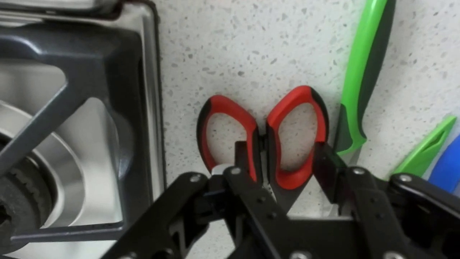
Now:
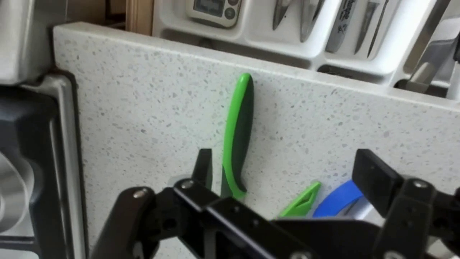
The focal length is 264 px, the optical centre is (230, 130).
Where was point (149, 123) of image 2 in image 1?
[249, 61]
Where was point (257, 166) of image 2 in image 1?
[379, 104]
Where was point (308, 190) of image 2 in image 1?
[439, 128]
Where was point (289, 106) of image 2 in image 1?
[431, 13]
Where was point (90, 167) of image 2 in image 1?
[172, 131]
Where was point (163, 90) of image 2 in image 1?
[270, 12]
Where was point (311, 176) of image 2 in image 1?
[444, 109]
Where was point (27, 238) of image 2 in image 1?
[113, 225]
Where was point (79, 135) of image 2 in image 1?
[160, 89]
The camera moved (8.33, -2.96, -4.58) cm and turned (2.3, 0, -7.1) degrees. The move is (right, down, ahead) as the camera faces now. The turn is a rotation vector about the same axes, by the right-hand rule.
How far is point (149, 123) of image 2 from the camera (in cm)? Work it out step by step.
Match in image 1: (249, 61)
Lens distortion: small
Without the rotation = (249, 61) rotated by (-2.3, 0, 7.1) degrees = (256, 75)
Parallax in x = 256 - 149 = 107 px
Pixels from centre = 256 - 230 = 26 px
Depth = (focal length * move right - pixels from centre * move ahead) / parallax = (264 * 8.33 - 26 * (-4.58)) / 107 = (2199.12 - (-119.08)) / 107 = 2318.2 / 107 = 21.7 cm
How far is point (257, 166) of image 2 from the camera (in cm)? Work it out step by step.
Match in image 1: (379, 104)
Lens distortion: small
Without the rotation = (379, 104) rotated by (-2.3, 0, 7.1) degrees = (380, 133)
Parallax in x = 380 - 257 = 123 px
Pixels from centre = 380 - 230 = 150 px
Depth = (focal length * move right - pixels from centre * move ahead) / parallax = (264 * 8.33 - 150 * (-4.58)) / 123 = (2199.12 - (-687)) / 123 = 2886.12 / 123 = 23.5 cm
